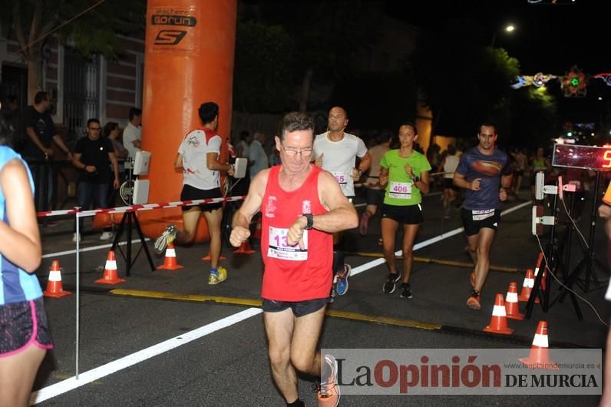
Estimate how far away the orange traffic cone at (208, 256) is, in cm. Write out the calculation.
Edge pixels: (201, 258), (226, 258)
Physical span ~ 38.1 cm
Span in the image = 226 - 201 = 25 px
Focal length ~ 750 px
Depth = focal length * physical span / span in the image = 750 * 38.1 / 25 = 1143.0 cm
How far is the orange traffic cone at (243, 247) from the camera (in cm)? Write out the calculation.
Edge pixels: (233, 251), (255, 251)
Physical span ~ 34.3 cm
Span in the image = 255 - 233 = 22 px
Depth = focal length * physical span / span in the image = 750 * 34.3 / 22 = 1169.3 cm
